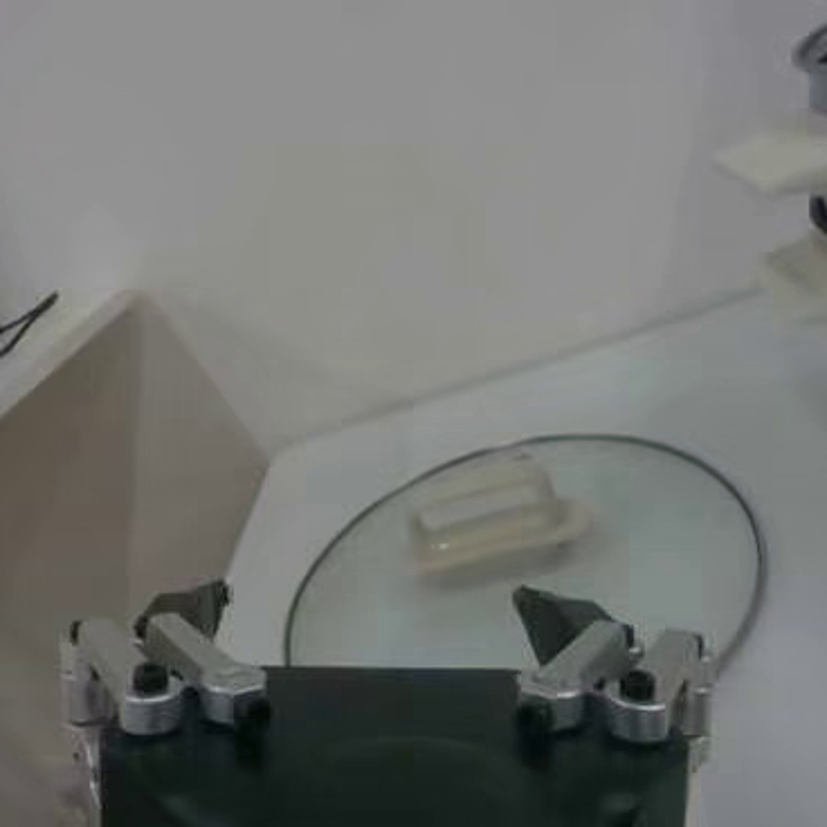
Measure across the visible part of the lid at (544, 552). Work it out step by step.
True span ~ 28.0 cm
Edge pixels: (322, 552), (762, 552)
Apparent span = 762 - 322 = 440 px
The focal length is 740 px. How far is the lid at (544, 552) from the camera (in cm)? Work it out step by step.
Distance = focal length * true span / apparent span = 740 * 28.0 / 440 = 47.1 cm
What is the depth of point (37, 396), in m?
0.755
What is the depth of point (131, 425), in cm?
75.9
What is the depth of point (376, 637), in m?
0.442
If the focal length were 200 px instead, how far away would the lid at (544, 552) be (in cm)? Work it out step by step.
Distance = focal length * true span / apparent span = 200 * 28.0 / 440 = 12.7 cm
